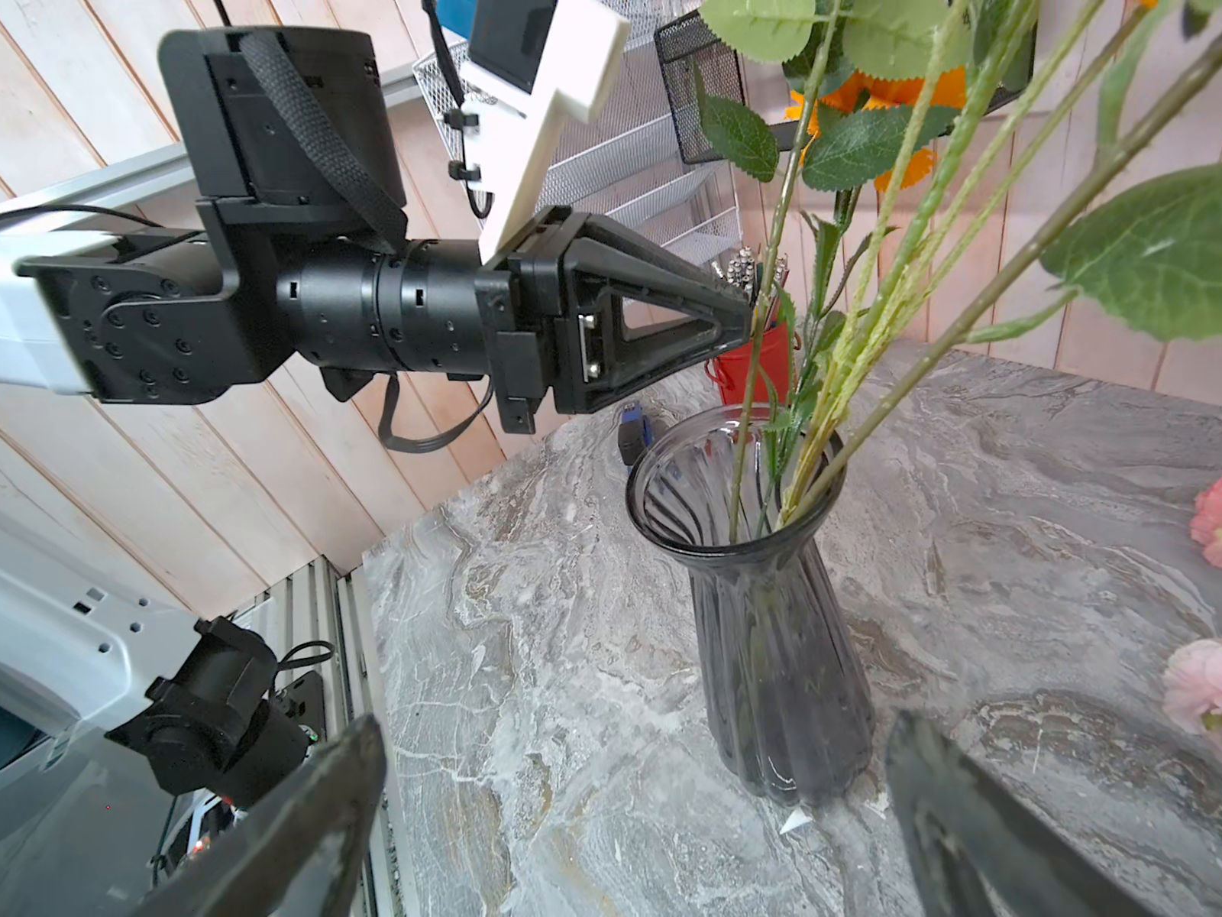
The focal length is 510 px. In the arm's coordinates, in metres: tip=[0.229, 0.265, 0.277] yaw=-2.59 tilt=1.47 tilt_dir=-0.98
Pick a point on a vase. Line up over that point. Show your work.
Vase: pixel (788, 704)
Where the gripper would land: below the picture
Gap right in the picture ~ 0.025 m
Gap up in the picture ~ 0.113 m
Picture right, in the arm's axes = (cos(yaw), sin(yaw)) = (cos(-2.59), sin(-2.59)) = (-0.852, -0.524)
Picture up, in the arm's axes = (-sin(yaw), cos(yaw)) = (0.524, -0.852)
Move = gap right * picture right + gap up * picture up = 0.025 * (-0.852, -0.524) + 0.113 * (0.524, -0.852) = (0.038, -0.109) m
Target = tip + move = (0.229, 0.265) + (0.038, -0.109) = (0.267, 0.156) m
Distance to move = sqrt(0.038**2 + (-0.109)**2) = 0.115 m
Lined up before the move (within 0.02 m)? 0.115 >= 0.02, so no
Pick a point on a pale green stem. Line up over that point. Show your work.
Pale green stem: pixel (824, 49)
Where the gripper would land: below the picture
Gap right in the picture ~ 0.099 m
Gap up in the picture ~ 0.191 m
Picture right, in the arm's axes = (cos(yaw), sin(yaw)) = (cos(-2.59), sin(-2.59)) = (-0.852, -0.524)
Picture up, in the arm's axes = (-sin(yaw), cos(yaw)) = (0.524, -0.852)
Move = gap right * picture right + gap up * picture up = 0.099 * (-0.852, -0.524) + 0.191 * (0.524, -0.852) = (0.016, -0.215) m
Target = tip + move = (0.229, 0.265) + (0.016, -0.215) = (0.245, 0.050) m
Distance to move = sqrt(0.016**2 + (-0.215)**2) = 0.216 m
Lined up before the move (within 0.02 m)? 0.216 >= 0.02, so no
